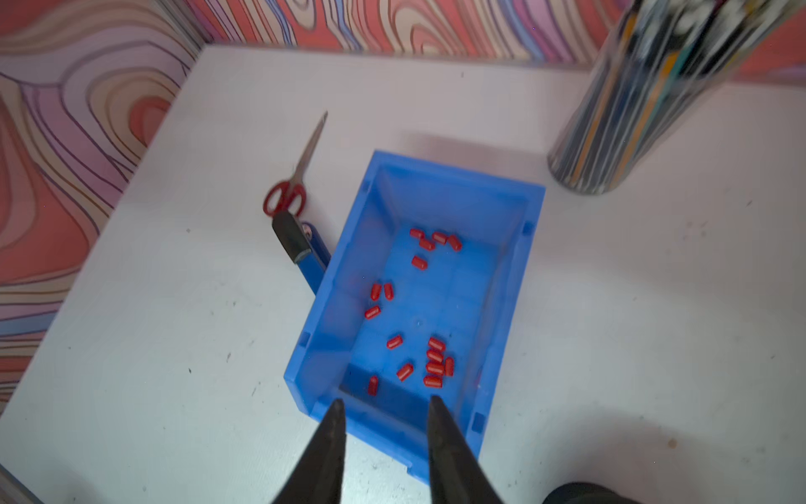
Wider than 7 cm? I mean the blue rectangular plastic bin at pixel (x=458, y=183). Return a boolean.
true
Along the viewing direction, how far away is the blue rectangular plastic bin at pixel (x=458, y=183)?
Maybe 25.1 cm.
Checking: how far is the tiny red cylindrical plastic sleeves at pixel (x=435, y=368) from my camera right now?
Roughly 30.3 cm.
